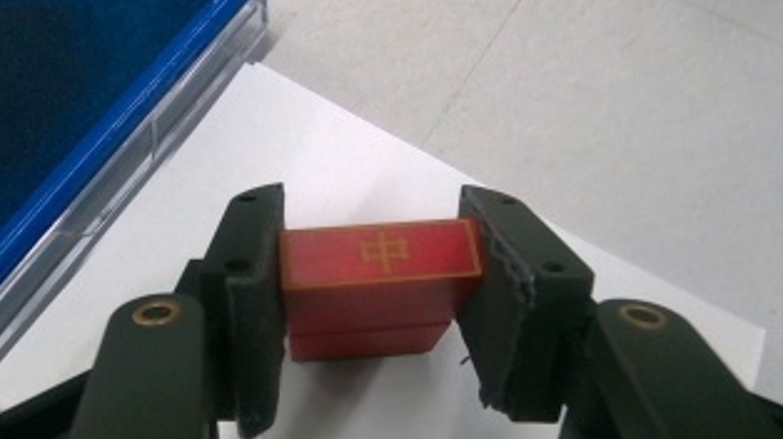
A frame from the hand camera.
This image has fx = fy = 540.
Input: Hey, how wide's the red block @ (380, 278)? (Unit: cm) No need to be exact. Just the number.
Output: 3
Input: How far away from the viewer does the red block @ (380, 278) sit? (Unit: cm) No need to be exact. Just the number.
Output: 10
